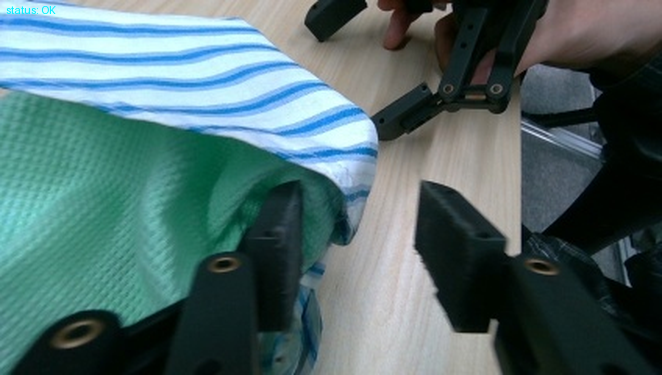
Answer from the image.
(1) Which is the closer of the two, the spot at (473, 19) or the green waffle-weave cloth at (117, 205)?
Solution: green waffle-weave cloth at (117, 205)
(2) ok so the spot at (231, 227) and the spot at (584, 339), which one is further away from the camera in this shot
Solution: spot at (231, 227)
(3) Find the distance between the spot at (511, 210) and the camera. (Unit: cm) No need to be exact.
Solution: 20
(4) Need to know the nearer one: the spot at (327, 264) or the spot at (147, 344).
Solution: spot at (147, 344)
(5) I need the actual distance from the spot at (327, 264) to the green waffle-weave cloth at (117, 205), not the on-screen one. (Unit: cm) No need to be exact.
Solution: 9
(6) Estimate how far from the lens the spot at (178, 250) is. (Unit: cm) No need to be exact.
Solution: 11
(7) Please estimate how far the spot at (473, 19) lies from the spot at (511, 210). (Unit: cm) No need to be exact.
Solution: 11
